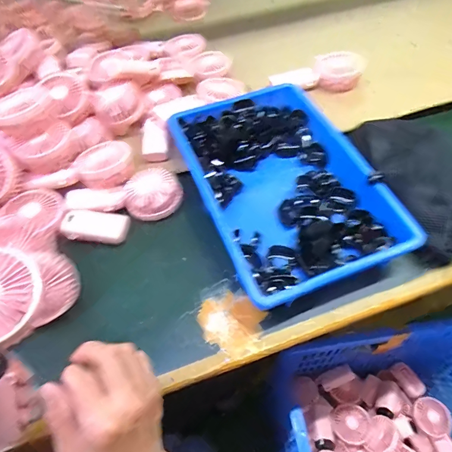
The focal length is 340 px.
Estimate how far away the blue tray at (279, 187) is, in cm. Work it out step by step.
Edges: (255, 91), (342, 279)
True size ≈ 32.4 cm
Size in the image = √((342 - 255)² + (279 - 91)²) = 207 px
Distance = focal length · true size / size in the image = 340 · 32.4 / 207 = 53.2 cm
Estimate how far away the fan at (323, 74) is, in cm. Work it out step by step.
Edges: (269, 76), (357, 83)
True size ≈ 18.2 cm
Size in the image = √((357 - 269)² + (83 - 76)²) = 88 px
Distance = focal length · true size / size in the image = 340 · 18.2 / 88 = 70.3 cm
